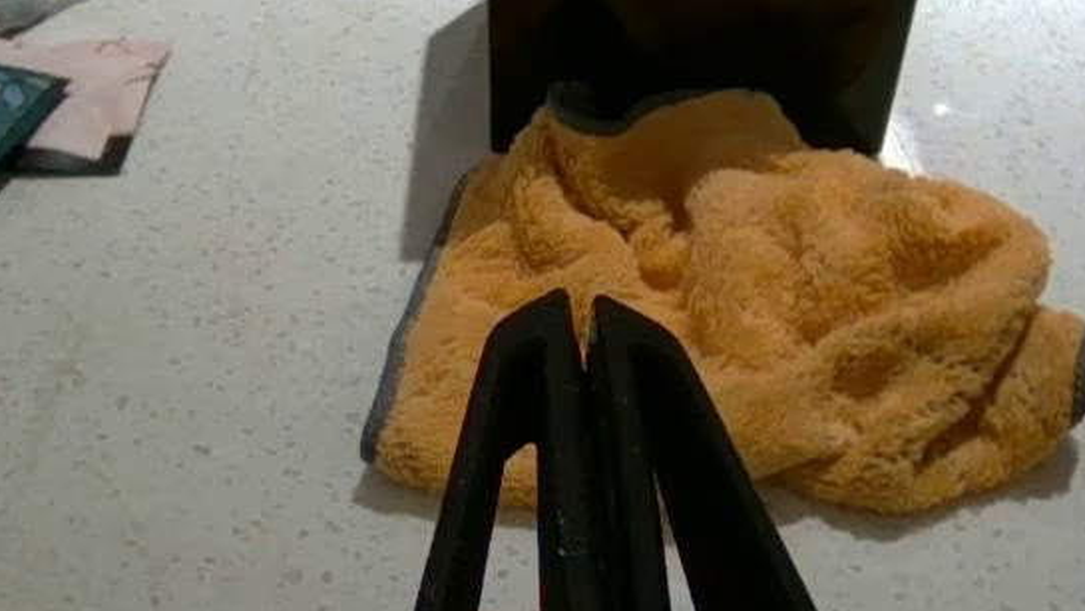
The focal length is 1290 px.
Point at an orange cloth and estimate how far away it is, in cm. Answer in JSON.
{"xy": [835, 271], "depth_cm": 34.7}
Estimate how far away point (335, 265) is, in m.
0.40
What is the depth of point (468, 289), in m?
0.38
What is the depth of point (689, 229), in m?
0.38
